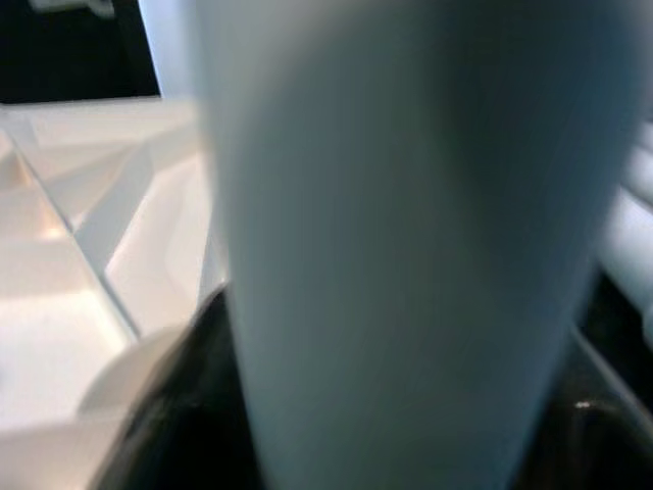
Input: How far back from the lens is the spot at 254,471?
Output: Depth: 0.057 m.
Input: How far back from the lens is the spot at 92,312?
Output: Depth: 0.222 m.
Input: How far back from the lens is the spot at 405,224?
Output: Depth: 0.052 m.
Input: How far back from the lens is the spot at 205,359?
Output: Depth: 0.058 m.
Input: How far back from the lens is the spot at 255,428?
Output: Depth: 0.058 m.
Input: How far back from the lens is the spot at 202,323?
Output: Depth: 0.065 m.
